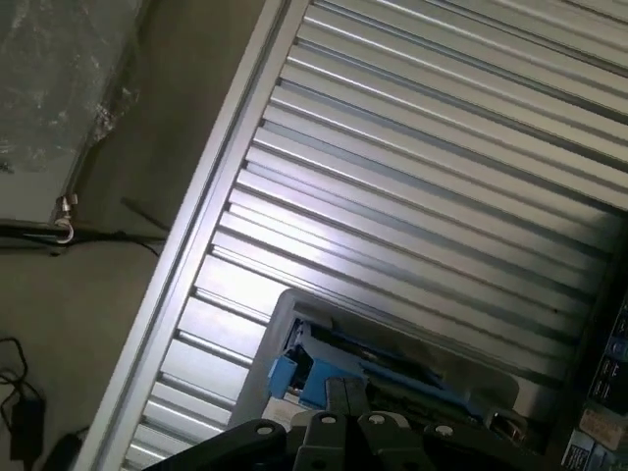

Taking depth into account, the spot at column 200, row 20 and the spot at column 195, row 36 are 58 millimeters apart.
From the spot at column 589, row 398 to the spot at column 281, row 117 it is 342 millimeters.
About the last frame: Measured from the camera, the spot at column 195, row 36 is 1208 millimeters away.
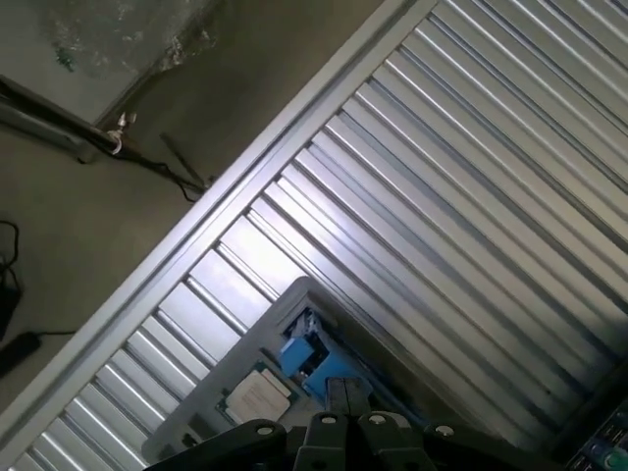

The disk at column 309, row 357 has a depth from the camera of 173 millimeters.
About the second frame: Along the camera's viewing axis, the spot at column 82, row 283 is 1177 millimeters out.
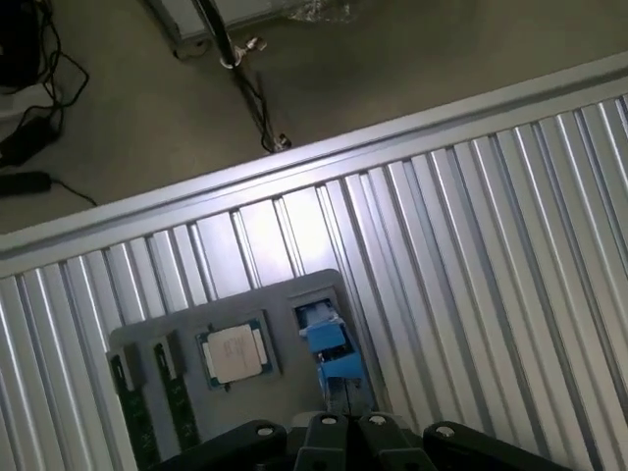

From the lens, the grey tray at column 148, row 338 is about 323 millimeters away.
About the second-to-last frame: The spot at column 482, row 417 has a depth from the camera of 325 millimeters.
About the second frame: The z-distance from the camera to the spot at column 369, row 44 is 346 millimeters.
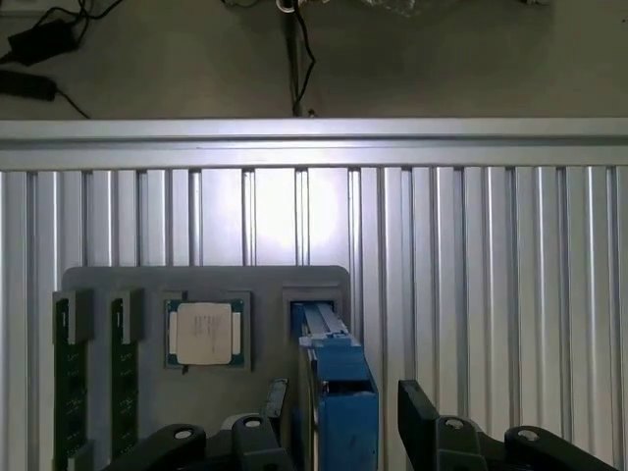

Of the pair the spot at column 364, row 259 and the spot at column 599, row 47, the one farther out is the spot at column 599, row 47.
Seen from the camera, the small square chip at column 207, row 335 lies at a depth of 257 millimeters.
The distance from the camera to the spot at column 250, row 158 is 285 millimeters.
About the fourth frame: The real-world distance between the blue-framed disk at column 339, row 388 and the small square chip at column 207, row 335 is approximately 152 millimeters.
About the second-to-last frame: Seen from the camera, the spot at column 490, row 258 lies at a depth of 335 millimeters.
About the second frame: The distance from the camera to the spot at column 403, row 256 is 333 millimeters.
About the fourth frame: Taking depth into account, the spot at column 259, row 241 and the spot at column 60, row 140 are 163 millimeters apart.
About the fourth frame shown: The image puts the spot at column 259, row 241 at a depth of 285 millimeters.
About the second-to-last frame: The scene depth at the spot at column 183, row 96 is 1201 millimeters.
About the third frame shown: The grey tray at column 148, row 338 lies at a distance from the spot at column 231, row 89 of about 1042 millimeters.
